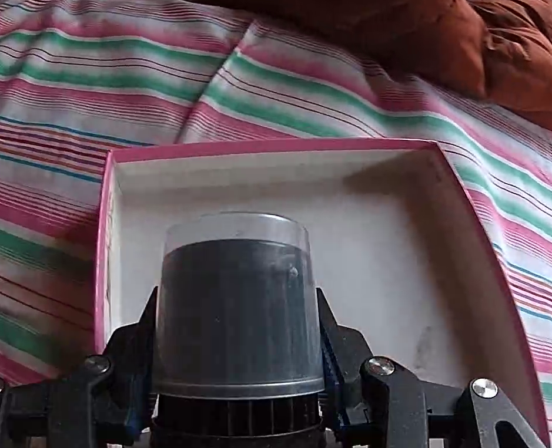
Question: Taking 0.038 m as the threshold, is the spot at (380, 368) beyond it from the camera?
(1) No
(2) Yes
Answer: (2)

Question: What is the direct line distance between the spot at (455, 160) and the spot at (26, 262)?
(1) 0.27 m
(2) 0.87 m
(3) 0.49 m
Answer: (1)

Question: What distance separates the spot at (184, 154) from the spot at (273, 446)?
(1) 0.07 m
(2) 0.14 m
Answer: (2)

Question: Estimate how far the spot at (380, 368) lies from the spot at (402, 178) in the physical scene.
(1) 0.28 m
(2) 0.15 m
Answer: (2)

Question: Please tell me the depth of the spot at (184, 154) as seen from the camera.
(1) 0.17 m
(2) 0.29 m
Answer: (1)

Question: Quick one: depth of the spot at (169, 402)?
(1) 0.15 m
(2) 0.51 m
(3) 0.27 m
(4) 0.08 m
Answer: (4)

Question: I want the depth gap: how far behind the spot at (273, 446) is the spot at (455, 160)?
(1) 0.23 m
(2) 0.08 m
(3) 0.16 m
(4) 0.12 m
Answer: (3)

